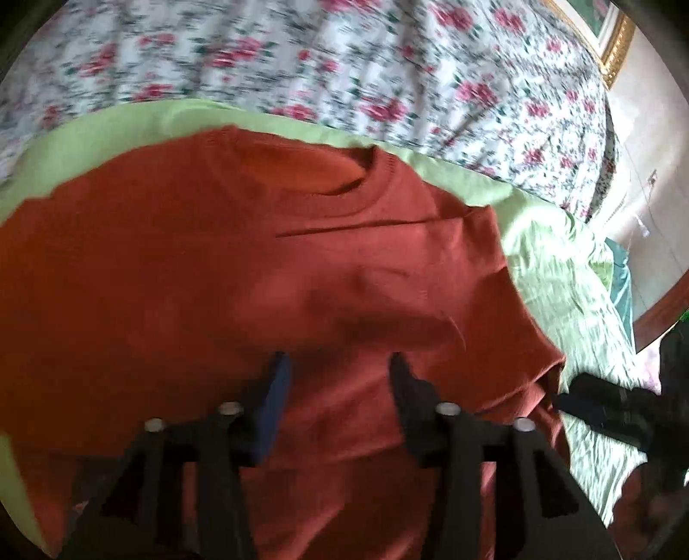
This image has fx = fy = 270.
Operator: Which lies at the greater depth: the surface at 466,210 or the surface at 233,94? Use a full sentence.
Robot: Between the surface at 466,210 and the surface at 233,94, the more distant from the lens is the surface at 466,210.
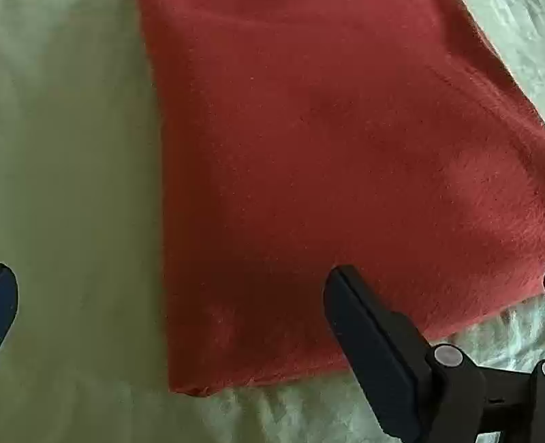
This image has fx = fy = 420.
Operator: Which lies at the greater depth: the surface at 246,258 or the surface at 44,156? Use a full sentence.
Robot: Between the surface at 246,258 and the surface at 44,156, the more distant from the lens is the surface at 44,156.
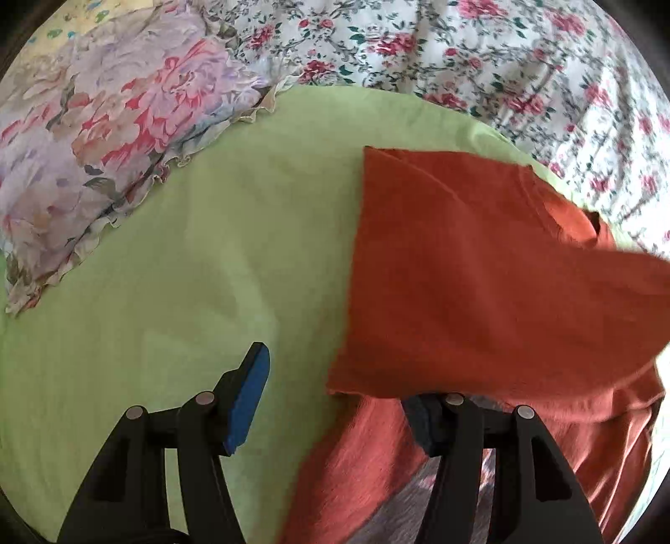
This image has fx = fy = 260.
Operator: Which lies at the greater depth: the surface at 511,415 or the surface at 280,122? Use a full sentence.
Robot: Between the surface at 511,415 and the surface at 280,122, the more distant from the lens is the surface at 280,122.
